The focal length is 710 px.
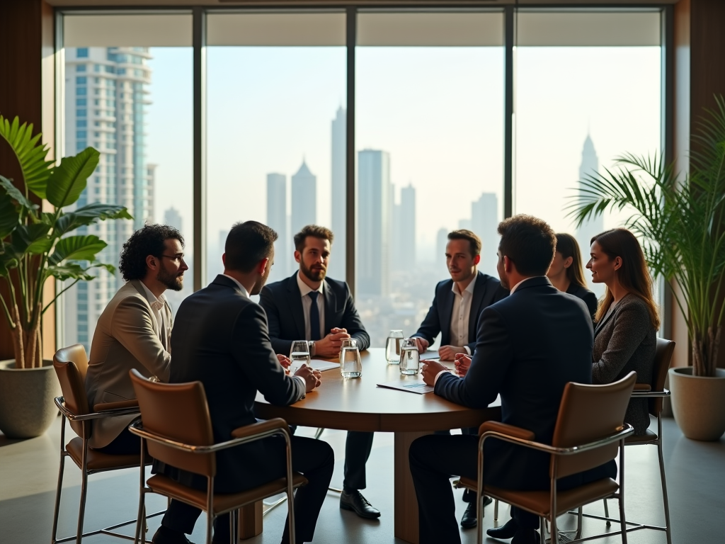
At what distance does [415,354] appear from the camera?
3.23 meters

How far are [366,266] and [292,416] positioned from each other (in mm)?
3492

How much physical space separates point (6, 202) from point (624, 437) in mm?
4342

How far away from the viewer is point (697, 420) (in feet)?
16.8

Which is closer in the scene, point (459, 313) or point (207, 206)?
point (459, 313)

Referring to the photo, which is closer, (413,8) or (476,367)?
(476,367)

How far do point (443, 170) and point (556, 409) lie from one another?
3.73 meters

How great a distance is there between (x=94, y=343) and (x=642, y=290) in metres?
2.55

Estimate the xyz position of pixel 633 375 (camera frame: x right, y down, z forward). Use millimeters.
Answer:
(963, 369, 2510)

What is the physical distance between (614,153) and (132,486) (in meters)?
4.57

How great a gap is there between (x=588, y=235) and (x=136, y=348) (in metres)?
4.29

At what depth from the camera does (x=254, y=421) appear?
264 cm

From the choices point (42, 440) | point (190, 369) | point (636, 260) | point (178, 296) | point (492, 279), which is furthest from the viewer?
point (178, 296)

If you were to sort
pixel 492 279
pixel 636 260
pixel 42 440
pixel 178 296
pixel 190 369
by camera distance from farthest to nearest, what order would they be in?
pixel 178 296
pixel 42 440
pixel 492 279
pixel 636 260
pixel 190 369

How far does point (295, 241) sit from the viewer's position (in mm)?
4434

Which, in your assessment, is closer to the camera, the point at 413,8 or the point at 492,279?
the point at 492,279

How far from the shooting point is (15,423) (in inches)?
203

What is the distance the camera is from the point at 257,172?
19.8 ft

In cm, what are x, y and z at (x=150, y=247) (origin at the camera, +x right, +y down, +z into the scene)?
(-102, -12, 340)

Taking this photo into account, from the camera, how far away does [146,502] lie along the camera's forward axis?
13.0 feet

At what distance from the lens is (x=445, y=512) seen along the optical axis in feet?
9.10

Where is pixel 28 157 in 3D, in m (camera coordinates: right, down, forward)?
(-2.48, -0.85, 5.24)

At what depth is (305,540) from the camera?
2914 mm
